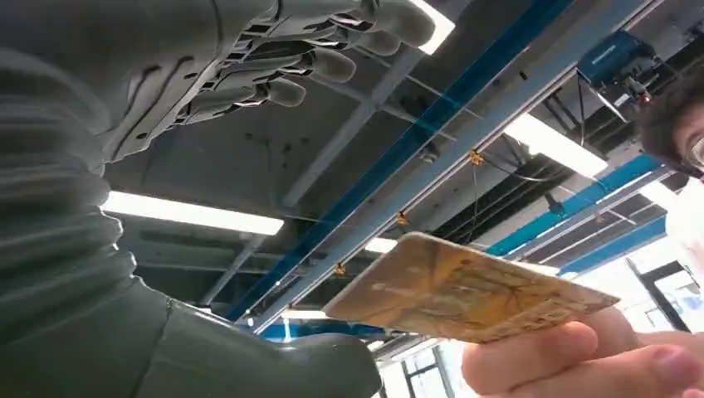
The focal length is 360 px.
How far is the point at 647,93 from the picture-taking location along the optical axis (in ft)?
4.797

